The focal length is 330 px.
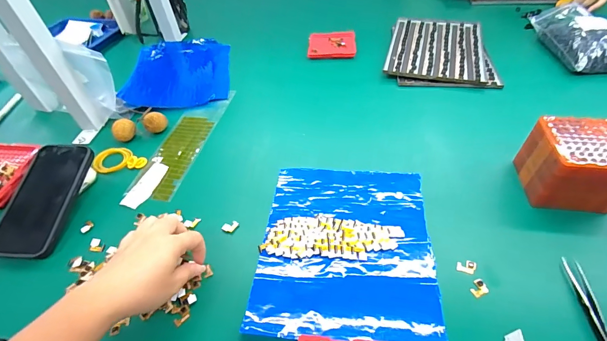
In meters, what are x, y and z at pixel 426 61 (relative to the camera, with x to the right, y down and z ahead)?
(0.237, -0.211, 0.632)

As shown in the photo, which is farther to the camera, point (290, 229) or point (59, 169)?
point (59, 169)

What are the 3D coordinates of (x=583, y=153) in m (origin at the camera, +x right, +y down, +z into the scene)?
(0.304, -0.018, 0.355)

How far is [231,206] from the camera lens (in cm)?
43.6

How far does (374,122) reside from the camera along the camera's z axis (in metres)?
0.538

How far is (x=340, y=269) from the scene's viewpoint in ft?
1.193

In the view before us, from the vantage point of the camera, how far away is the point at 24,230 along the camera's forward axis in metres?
0.400

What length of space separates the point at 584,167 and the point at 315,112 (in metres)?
0.366

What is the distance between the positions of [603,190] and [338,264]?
0.301 meters

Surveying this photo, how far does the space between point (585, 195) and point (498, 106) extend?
0.217 meters

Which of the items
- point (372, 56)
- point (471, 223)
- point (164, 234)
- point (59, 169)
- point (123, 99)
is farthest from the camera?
point (372, 56)

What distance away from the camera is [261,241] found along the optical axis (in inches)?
15.45

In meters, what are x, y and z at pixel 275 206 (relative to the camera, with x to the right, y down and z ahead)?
(-0.038, 0.047, 0.433)

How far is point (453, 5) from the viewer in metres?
0.848

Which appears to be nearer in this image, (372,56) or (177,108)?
(177,108)

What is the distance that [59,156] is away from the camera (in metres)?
0.451

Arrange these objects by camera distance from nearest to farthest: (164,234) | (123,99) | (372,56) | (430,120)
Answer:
(164,234) → (430,120) → (123,99) → (372,56)

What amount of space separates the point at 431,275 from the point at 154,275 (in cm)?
27.7

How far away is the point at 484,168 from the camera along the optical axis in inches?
17.45

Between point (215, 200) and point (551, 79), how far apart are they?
62.4 centimetres

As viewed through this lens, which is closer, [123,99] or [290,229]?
[290,229]

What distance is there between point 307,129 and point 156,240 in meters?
0.297

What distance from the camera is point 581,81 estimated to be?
574mm
